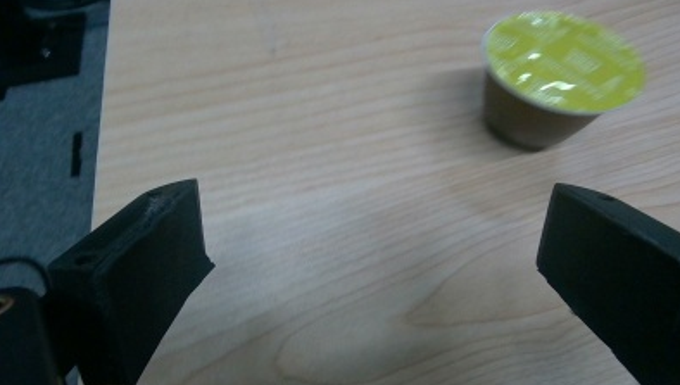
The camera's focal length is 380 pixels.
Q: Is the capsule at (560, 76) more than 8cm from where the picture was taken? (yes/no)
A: Yes
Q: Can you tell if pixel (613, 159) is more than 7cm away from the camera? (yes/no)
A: Yes
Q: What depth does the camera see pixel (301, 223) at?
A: 13.6cm
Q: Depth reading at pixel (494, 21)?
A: 20.0cm
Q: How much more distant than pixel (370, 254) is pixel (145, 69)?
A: 4.9cm
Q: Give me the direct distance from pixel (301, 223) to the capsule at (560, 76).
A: 10.3cm
